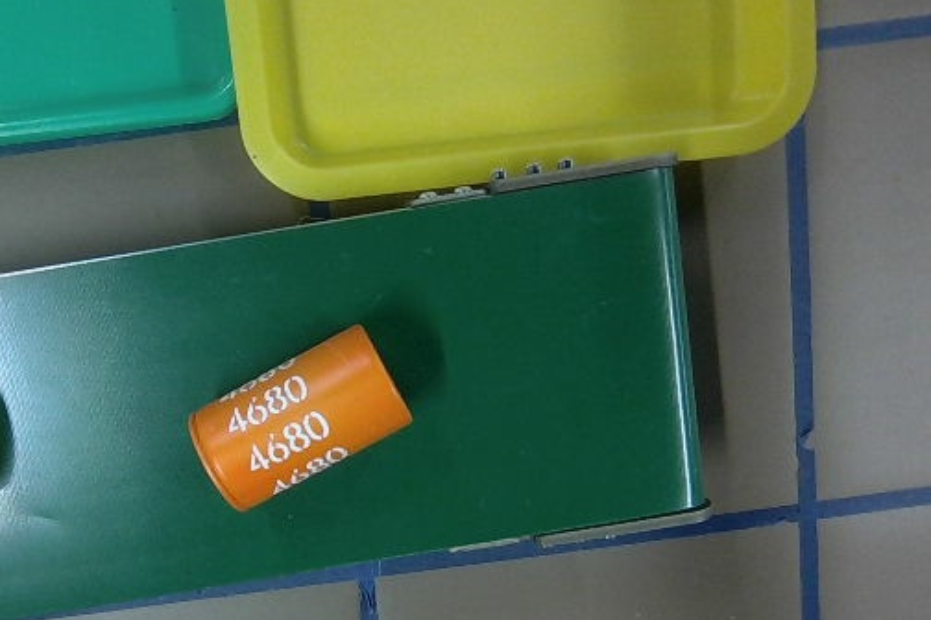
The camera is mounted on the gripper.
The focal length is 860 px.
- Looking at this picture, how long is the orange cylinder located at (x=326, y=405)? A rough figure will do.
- 0.08 m
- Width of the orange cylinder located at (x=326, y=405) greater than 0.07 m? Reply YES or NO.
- NO
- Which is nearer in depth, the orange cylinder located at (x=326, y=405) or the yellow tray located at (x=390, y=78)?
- The orange cylinder
